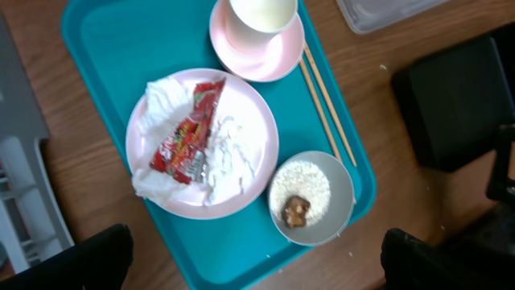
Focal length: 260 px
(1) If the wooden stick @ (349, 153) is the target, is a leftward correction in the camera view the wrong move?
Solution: yes
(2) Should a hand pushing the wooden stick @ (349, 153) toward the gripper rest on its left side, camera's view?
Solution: no
